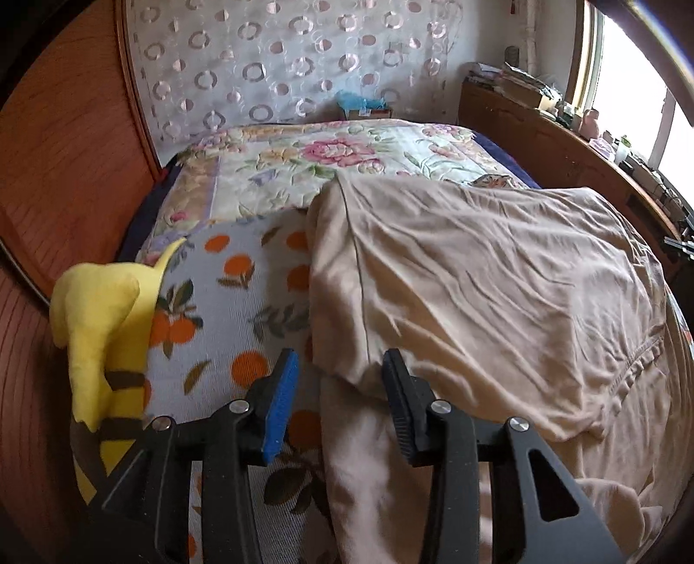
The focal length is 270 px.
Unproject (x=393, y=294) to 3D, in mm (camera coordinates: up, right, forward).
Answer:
(-2, 28, 143)

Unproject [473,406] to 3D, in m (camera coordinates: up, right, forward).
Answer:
(-0.054, 0.063, 0.107)

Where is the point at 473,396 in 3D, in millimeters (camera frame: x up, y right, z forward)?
(-50, 63, 109)

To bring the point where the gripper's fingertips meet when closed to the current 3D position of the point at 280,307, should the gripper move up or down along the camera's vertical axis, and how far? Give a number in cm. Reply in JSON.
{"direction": "up", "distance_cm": 2.5}

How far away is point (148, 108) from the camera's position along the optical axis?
3.616 feet

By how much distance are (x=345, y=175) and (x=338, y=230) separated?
0.196 ft

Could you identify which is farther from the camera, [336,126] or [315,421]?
[336,126]

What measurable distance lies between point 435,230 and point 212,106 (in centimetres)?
183.4

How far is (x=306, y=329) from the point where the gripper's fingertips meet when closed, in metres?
0.026

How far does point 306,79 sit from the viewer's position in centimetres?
132.7

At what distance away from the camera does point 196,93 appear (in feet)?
3.849

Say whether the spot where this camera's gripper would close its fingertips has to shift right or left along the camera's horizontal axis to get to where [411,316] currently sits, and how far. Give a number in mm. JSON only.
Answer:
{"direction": "right", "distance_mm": 37}

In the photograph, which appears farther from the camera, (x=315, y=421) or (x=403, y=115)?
(x=403, y=115)

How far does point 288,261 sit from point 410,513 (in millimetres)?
159

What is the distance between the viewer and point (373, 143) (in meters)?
0.900

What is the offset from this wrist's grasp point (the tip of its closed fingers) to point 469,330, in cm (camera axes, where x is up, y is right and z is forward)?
(1.3, 7.1, 0.5)

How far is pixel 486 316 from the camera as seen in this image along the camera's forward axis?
0.461 feet

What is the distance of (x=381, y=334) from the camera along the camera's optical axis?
126mm

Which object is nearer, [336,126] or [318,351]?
[318,351]

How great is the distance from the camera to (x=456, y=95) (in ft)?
5.049

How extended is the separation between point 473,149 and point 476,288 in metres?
1.138

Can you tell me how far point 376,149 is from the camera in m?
0.865

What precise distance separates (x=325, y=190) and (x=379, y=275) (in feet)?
0.282

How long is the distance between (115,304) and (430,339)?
30.0 cm

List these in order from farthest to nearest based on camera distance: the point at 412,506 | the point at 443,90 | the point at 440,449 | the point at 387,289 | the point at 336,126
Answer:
the point at 443,90, the point at 336,126, the point at 387,289, the point at 412,506, the point at 440,449

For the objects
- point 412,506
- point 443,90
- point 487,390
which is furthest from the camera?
point 443,90

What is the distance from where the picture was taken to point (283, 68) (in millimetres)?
1224
